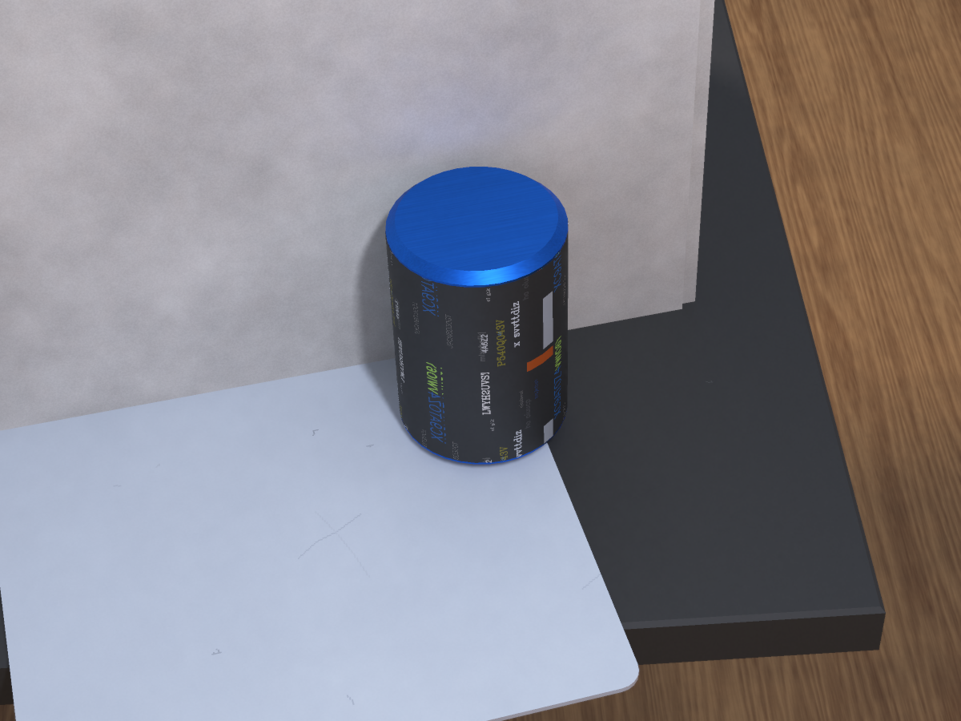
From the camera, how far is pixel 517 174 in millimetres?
810

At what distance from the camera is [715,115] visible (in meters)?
1.021

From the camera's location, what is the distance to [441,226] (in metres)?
0.787

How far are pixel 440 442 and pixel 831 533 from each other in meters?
0.168

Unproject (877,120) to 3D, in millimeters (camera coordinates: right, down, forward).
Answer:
(487, -295, 2410)

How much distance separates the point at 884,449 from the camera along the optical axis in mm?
2010

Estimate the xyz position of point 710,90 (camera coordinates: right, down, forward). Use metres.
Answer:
(0.122, -0.143, 1.037)

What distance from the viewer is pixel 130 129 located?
0.774 m

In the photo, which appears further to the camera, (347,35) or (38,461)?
(38,461)

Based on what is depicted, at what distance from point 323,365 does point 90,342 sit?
0.106m

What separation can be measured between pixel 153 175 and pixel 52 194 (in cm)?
4.1

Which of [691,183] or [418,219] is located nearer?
[418,219]

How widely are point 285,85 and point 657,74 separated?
15.7cm

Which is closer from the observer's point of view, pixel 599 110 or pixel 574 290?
pixel 599 110

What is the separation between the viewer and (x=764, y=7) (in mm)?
2594

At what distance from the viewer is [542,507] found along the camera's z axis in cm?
82.4

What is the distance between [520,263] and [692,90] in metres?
0.120

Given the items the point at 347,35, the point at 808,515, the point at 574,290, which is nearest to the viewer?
the point at 347,35

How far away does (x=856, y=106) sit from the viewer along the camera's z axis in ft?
7.981

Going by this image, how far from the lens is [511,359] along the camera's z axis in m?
0.798

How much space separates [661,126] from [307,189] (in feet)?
0.503

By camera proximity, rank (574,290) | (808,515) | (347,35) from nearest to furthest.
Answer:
(347,35), (808,515), (574,290)

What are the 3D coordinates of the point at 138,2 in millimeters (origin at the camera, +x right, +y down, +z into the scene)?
(-128, -135, 737)
